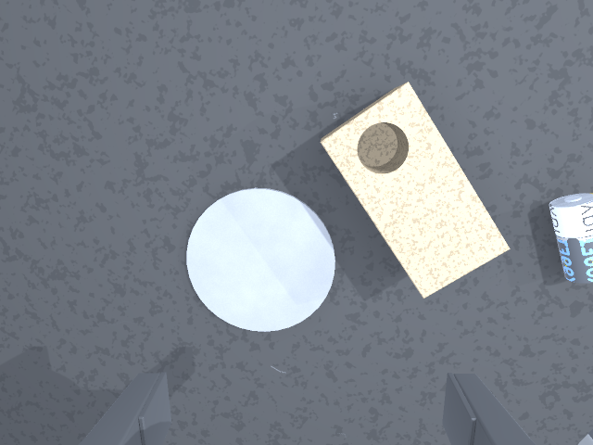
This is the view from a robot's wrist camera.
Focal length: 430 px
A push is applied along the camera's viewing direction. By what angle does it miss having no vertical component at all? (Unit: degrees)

76

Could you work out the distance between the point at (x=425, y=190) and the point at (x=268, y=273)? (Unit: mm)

121

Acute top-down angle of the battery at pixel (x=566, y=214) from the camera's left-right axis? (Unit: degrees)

71

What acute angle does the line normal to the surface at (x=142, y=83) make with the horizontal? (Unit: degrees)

90

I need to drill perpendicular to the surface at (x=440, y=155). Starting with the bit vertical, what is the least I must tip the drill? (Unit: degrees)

0

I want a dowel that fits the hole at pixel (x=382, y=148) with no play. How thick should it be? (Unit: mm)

27

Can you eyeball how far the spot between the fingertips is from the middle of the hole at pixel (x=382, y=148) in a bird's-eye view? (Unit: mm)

69

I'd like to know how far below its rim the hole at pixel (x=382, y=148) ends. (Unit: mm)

38

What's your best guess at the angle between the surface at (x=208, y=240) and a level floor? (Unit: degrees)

0

